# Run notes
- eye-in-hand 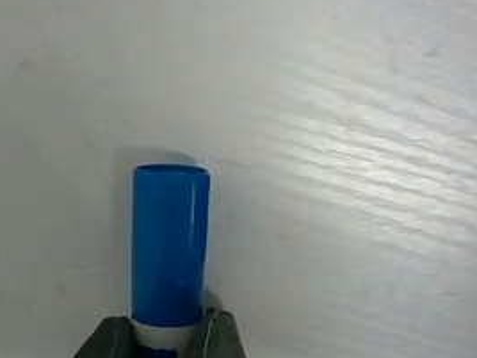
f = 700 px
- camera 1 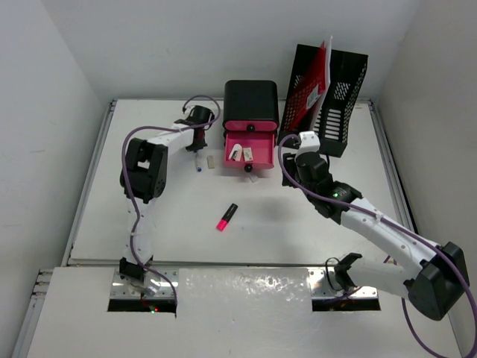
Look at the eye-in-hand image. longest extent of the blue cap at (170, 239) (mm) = 32
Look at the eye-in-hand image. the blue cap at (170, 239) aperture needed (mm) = 14
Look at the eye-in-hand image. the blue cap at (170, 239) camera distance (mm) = 135
